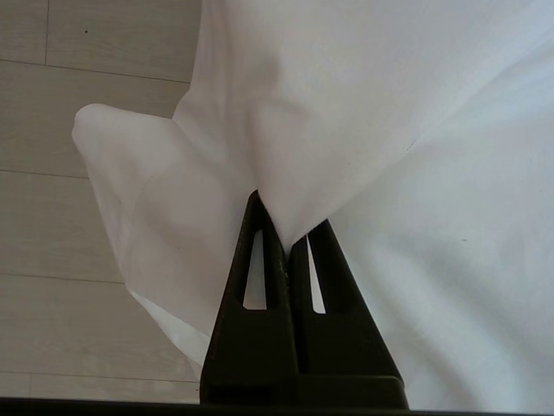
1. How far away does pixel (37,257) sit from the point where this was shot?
Roughly 67.3 centimetres.
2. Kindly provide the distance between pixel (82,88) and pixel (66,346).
Roughly 51.4 centimetres.
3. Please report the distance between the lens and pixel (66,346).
Roughly 73.0 centimetres.
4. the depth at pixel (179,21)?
Roughly 68.1 centimetres.
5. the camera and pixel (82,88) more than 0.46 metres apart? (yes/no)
Yes.
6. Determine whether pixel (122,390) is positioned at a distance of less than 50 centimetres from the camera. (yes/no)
No.
